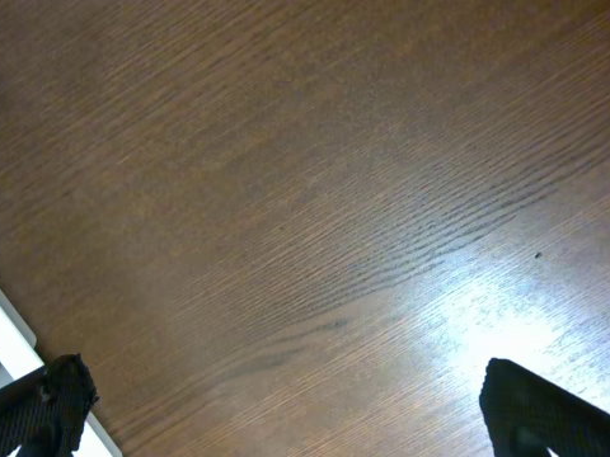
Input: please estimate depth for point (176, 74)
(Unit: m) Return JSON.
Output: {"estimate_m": 0.239}
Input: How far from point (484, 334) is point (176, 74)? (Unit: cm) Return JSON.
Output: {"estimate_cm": 27.0}
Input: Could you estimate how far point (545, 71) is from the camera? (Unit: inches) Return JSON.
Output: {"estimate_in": 10.5}
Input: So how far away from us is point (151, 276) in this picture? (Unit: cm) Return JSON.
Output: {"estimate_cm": 26.1}
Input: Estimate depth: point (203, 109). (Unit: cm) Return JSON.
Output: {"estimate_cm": 24.5}
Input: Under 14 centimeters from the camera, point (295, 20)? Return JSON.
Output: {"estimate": false}
